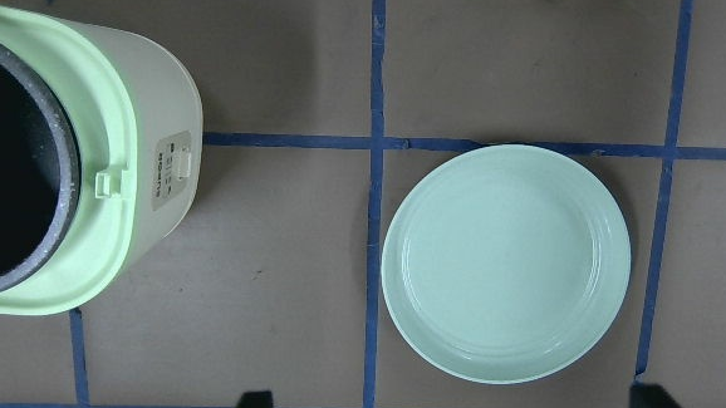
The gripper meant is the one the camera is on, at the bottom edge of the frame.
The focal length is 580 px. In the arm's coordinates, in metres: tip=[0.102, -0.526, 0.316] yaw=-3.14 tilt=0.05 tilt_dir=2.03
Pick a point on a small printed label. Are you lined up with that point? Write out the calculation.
Small printed label: pixel (170, 171)
Going straight down, the gripper lands at: (412, 209)
Gap right in the picture ≈ -0.153 m
Gap up in the picture ≈ 0.043 m
Picture right, in the arm's axes = (cos(yaw), sin(yaw)) = (cos(-3.14), sin(-3.14)) = (-1.000, -0.002)
Picture up, in the arm's axes = (-sin(yaw), cos(yaw)) = (0.002, -1.000)
Move = gap right × picture right + gap up × picture up = -0.153 × (-1.000, -0.002) + 0.043 × (0.002, -1.000) = (0.153, -0.043) m
Goal = tip + move = (0.102, -0.526) + (0.153, -0.043) = (0.255, -0.569) m
Distance to move = √(0.153² + (-0.043)²) = 0.159 m
Lined up (within 0.02 m)? 0.159 ≥ 0.02, so no
